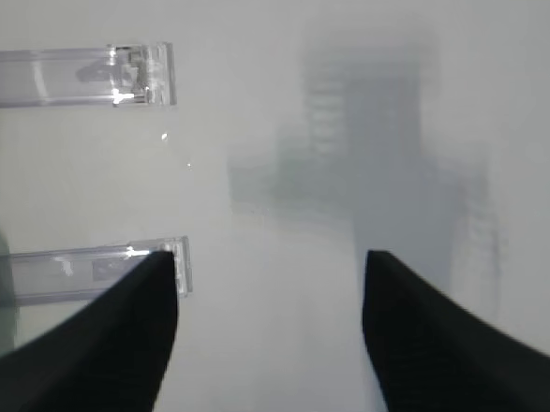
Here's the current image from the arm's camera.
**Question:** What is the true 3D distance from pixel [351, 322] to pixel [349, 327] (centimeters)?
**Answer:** 0.4 centimeters or so.

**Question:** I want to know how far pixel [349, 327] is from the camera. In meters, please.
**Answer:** It's about 0.323 meters away.

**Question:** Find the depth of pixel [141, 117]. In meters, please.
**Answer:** Around 0.287 meters.

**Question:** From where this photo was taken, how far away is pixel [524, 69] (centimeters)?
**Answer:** It's about 30.0 centimeters away.

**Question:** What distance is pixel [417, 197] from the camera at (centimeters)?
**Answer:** 31.1 centimeters.

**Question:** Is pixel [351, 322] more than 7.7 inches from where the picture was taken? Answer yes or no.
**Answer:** yes

